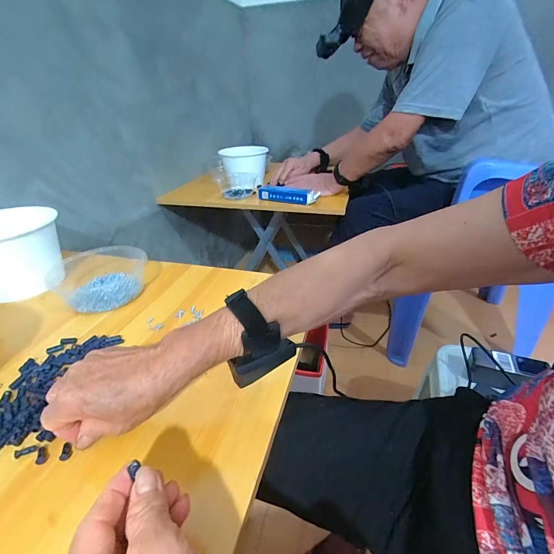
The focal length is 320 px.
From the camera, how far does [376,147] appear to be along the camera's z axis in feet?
2.370

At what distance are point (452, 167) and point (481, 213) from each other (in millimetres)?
616

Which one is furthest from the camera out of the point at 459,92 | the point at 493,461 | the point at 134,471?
the point at 459,92

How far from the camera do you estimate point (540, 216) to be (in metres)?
0.202

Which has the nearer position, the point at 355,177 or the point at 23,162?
the point at 23,162

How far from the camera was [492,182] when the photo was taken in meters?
0.648

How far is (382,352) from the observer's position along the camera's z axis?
1023 millimetres

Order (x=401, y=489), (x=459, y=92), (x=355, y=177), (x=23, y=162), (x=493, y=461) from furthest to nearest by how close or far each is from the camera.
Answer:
(x=355, y=177) → (x=459, y=92) → (x=23, y=162) → (x=401, y=489) → (x=493, y=461)

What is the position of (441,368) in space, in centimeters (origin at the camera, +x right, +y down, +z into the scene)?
(33.6, 18.7, 65.0)

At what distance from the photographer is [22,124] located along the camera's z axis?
0.578 metres

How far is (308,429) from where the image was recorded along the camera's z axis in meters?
0.363

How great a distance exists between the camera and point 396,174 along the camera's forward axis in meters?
0.805

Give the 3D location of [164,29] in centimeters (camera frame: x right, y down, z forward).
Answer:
(-28.9, -63.6, 81.7)

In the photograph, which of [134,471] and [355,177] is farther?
[355,177]

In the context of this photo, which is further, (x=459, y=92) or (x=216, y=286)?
(x=459, y=92)

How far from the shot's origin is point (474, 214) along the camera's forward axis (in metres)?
0.233

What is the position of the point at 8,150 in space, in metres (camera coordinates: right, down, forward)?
(-0.479, -0.227, 0.567)

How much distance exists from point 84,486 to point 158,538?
14.1 centimetres

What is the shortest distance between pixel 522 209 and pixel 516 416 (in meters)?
0.163

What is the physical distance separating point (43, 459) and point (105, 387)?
10.6 centimetres

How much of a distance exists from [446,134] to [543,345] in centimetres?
70.8

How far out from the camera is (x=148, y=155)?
35.26 inches

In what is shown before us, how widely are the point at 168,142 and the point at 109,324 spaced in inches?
27.86
